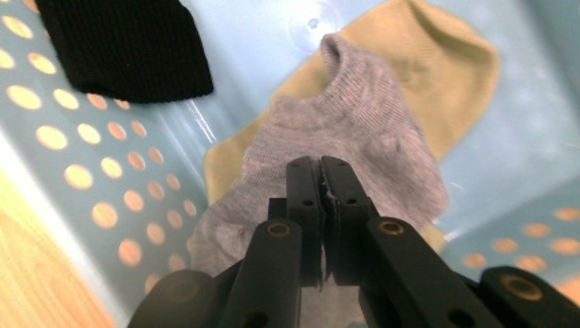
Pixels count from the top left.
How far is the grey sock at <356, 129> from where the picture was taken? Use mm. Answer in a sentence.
Along the camera's viewing axis, the grey sock at <356, 129> is 113 millimeters out.
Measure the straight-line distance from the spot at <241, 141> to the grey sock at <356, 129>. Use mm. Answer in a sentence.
The vector from the spot at <241, 141> to the grey sock at <356, 129> has a length of 66 millimeters.
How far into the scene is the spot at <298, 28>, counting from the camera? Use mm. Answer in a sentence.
The camera sees the spot at <298, 28> at a depth of 150 millimeters.
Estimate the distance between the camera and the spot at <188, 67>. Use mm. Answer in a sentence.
The spot at <188, 67> lies at roughly 148 millimeters from the camera.
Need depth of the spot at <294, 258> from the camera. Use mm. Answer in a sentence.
The depth at the spot at <294, 258> is 61 millimeters.
